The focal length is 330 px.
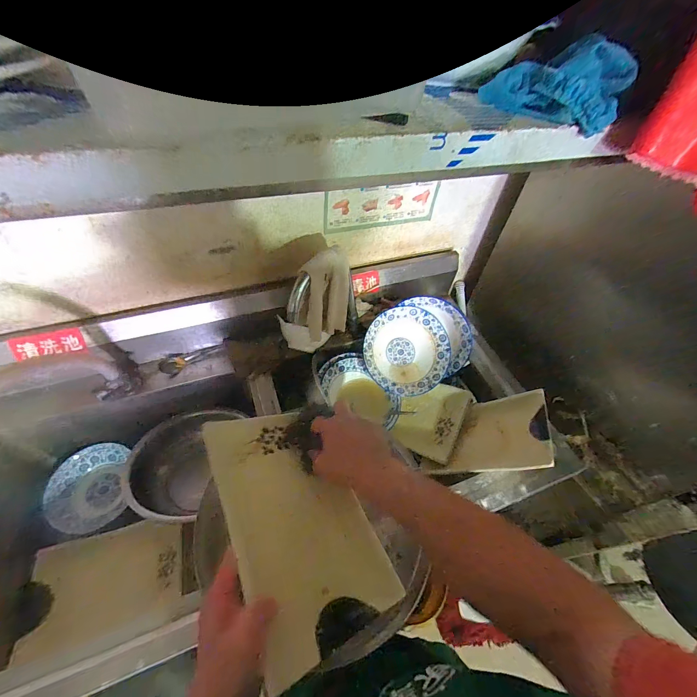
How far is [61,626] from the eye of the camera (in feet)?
1.93

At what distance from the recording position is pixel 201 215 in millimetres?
617

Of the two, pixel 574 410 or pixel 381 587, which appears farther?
pixel 574 410

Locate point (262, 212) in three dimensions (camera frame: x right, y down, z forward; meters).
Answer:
(-0.173, -0.272, 0.660)

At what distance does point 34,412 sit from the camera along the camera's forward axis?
74.0 cm

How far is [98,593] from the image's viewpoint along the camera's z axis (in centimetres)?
64.6

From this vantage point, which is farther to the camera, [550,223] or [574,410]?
[574,410]

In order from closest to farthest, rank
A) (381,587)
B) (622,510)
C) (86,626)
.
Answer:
(381,587), (86,626), (622,510)

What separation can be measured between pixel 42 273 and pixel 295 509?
2.041 feet

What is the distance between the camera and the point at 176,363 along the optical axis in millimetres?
785

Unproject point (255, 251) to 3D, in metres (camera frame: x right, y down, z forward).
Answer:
(-0.206, -0.214, 0.725)

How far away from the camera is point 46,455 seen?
0.75 m

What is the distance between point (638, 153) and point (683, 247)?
10.24 inches

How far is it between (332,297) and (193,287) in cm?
32.2

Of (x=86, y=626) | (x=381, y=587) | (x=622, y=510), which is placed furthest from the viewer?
(x=622, y=510)

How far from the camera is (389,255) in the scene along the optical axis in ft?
2.85

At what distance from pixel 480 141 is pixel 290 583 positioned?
48.5 centimetres

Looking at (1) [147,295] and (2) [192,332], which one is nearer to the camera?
(1) [147,295]

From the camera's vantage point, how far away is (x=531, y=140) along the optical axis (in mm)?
304

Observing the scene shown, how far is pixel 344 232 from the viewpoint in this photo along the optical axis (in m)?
0.78

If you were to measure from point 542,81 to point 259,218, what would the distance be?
1.661 ft

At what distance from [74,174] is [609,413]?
0.98 meters

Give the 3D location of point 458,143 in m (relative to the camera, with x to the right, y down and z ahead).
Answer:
(0.094, -0.174, 0.279)
